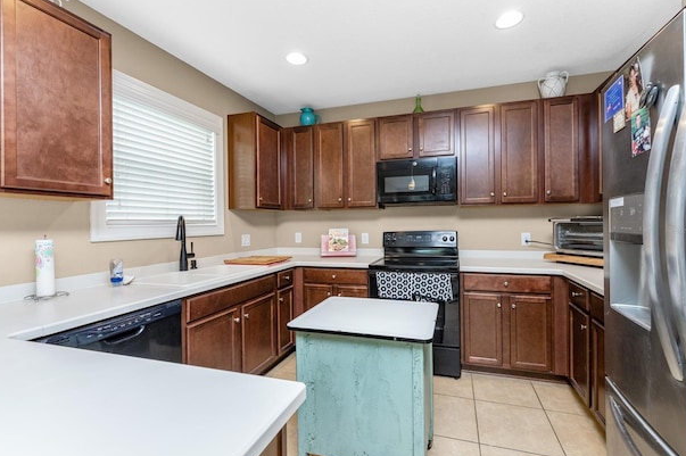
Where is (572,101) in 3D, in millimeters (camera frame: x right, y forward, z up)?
(1876, 2580, 1028)

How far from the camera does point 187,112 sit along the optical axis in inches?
103

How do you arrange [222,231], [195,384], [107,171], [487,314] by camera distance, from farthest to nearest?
[222,231], [487,314], [107,171], [195,384]

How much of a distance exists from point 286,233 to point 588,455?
3175mm

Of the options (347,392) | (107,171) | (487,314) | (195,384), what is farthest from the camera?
(487,314)

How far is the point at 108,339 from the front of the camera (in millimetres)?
1435

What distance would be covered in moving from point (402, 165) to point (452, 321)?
1445 mm

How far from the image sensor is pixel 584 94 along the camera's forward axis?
2.55 metres

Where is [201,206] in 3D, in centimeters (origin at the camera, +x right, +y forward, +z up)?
(-121, 280, 18)

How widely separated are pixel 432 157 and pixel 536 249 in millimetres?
1300

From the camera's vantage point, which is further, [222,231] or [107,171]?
[222,231]

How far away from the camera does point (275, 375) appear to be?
2.64m

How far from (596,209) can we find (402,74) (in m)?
2.09

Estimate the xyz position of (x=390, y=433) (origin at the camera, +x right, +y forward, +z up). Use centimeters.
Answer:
(20, 135, -87)

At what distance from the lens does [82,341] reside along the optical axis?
1.33m

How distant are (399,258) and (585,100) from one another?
2006mm

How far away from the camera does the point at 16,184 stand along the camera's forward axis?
53.6 inches

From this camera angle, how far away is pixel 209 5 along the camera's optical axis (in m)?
1.92

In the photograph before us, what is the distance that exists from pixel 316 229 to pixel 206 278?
5.59 ft

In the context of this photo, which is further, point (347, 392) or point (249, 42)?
point (249, 42)

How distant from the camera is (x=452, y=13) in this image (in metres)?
1.99

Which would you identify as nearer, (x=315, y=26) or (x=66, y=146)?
(x=66, y=146)

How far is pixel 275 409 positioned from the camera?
1.99 ft
